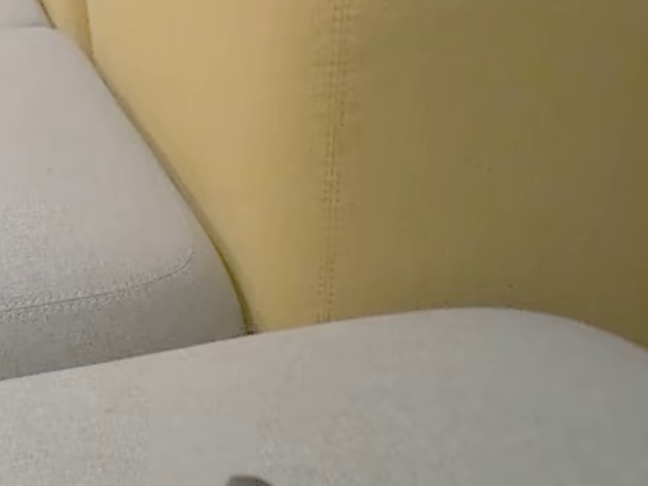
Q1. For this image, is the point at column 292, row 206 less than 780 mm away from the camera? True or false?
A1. true

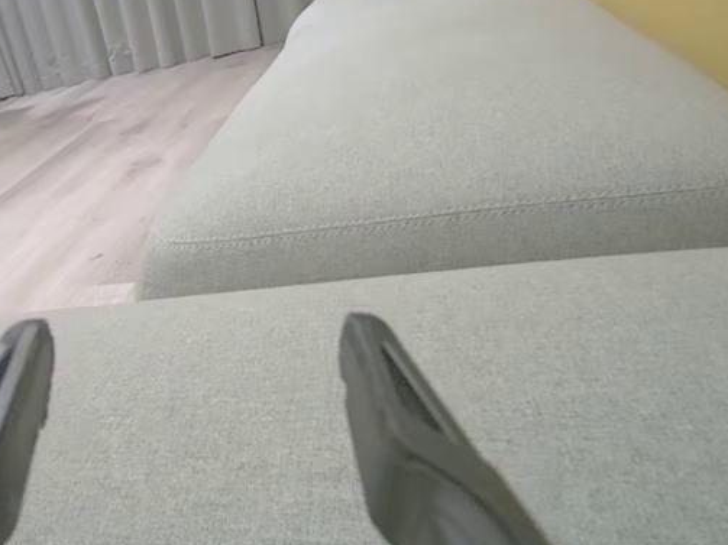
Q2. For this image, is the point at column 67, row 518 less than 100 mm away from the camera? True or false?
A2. false

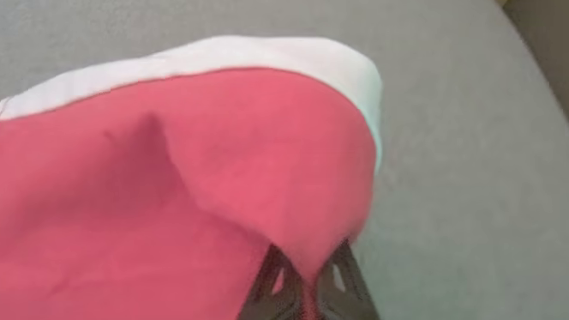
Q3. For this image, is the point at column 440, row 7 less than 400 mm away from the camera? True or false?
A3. true

